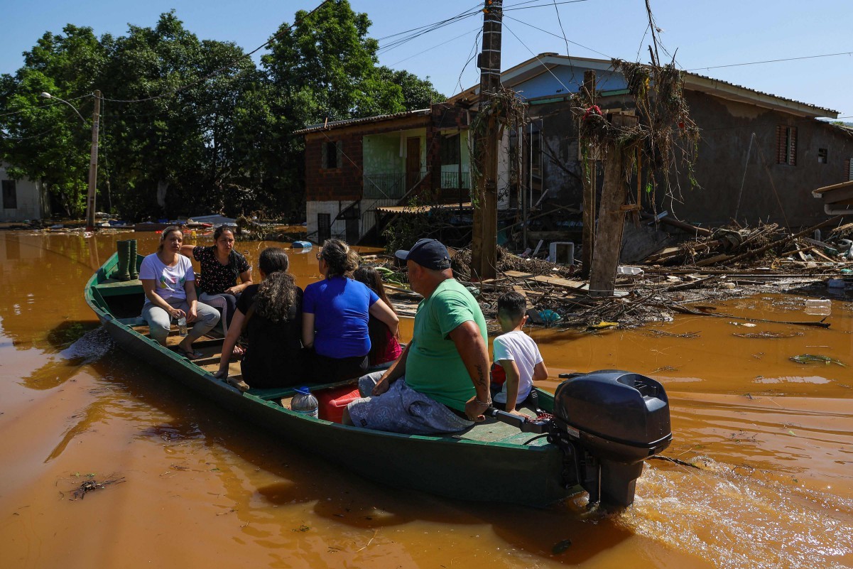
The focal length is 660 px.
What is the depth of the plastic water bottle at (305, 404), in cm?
503.1
